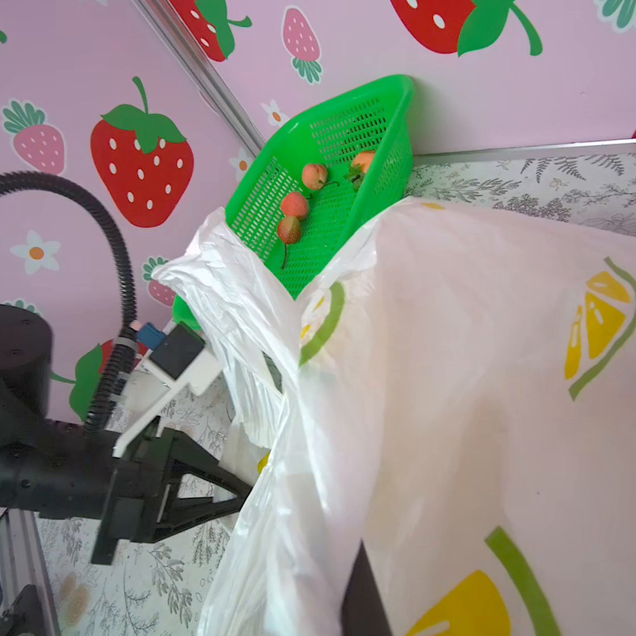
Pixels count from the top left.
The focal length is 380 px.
To hide the red fruit at [143, 159], which half of the photo should you cover, the right or left? Answer: left
After rotating the frame by 180°, which direction from the red fruit at [143, 159], left or right, would you look to find the small bumpy red-yellow fruit at [294, 204]? Answer: left
